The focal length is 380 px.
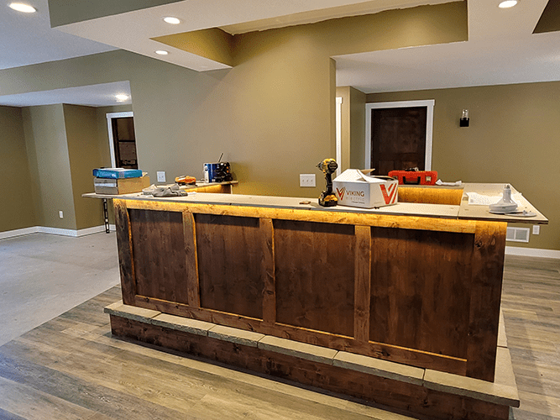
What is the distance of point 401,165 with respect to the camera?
5.87 metres

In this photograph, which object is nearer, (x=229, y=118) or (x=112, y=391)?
(x=112, y=391)

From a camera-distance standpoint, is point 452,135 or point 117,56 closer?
point 117,56

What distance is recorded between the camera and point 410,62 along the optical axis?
3.63 meters

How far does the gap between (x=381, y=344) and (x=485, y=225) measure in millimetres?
831

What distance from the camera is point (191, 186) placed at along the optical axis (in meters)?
3.21

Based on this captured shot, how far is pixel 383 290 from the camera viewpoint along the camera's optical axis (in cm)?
211

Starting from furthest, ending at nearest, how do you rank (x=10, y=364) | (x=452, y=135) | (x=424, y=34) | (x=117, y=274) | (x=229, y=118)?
(x=452, y=135), (x=117, y=274), (x=229, y=118), (x=424, y=34), (x=10, y=364)

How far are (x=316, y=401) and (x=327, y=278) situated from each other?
0.70 m

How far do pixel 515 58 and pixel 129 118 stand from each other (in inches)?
232

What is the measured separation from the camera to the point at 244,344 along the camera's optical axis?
95.5 inches

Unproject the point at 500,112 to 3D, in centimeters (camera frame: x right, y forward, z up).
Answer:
(284, 519, 127)

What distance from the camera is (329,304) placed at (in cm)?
225

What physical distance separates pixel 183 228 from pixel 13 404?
1442mm

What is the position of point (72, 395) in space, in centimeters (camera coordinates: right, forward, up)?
(-126, 218, -113)

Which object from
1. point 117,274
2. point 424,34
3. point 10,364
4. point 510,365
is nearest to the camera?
point 510,365

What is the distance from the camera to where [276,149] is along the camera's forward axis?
11.9ft

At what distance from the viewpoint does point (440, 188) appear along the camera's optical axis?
3.71 m

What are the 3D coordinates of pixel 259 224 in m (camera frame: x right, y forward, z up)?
(-0.14, 2.36, -0.09)

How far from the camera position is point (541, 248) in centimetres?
524

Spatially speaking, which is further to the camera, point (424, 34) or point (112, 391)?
point (424, 34)

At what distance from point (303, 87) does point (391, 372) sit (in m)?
2.41

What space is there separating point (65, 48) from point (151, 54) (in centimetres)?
175
